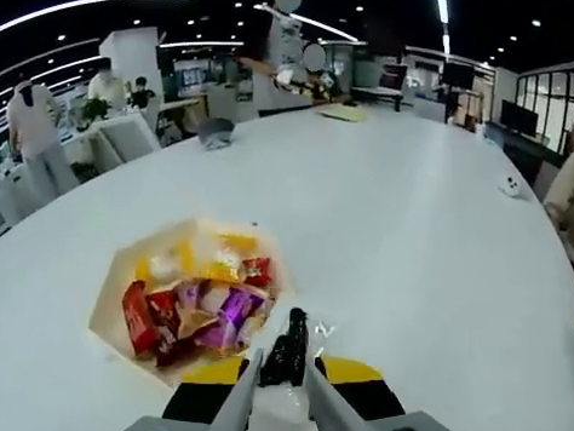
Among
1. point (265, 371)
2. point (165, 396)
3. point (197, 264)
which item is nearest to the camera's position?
point (265, 371)

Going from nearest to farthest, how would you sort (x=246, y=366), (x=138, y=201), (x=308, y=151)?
(x=246, y=366), (x=138, y=201), (x=308, y=151)

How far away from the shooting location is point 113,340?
0.166 meters

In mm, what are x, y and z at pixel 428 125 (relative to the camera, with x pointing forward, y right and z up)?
(1220, 786, 517)

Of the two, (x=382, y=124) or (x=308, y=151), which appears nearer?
(x=308, y=151)

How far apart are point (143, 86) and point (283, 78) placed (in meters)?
3.781

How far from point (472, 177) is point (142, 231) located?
0.793m

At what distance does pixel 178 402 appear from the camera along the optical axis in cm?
5.9

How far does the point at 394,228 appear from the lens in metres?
0.363

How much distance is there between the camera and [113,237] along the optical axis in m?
0.347

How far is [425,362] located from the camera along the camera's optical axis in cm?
18.0

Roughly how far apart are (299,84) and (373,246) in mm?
1103

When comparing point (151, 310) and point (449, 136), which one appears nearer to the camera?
point (151, 310)

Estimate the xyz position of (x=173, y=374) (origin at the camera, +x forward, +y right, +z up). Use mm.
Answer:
(164, -91, -127)

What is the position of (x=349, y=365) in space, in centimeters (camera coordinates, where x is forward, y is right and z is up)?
(8.6, 2.5, -5.7)

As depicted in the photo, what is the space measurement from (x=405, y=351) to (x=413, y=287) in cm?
8.7

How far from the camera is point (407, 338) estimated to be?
0.674 feet

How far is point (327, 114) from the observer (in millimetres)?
1200

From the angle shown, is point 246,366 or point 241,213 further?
point 241,213

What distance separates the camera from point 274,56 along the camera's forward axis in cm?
113.0

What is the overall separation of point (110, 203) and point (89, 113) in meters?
2.541

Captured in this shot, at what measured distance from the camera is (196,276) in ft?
0.814

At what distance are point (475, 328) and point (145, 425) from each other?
296mm
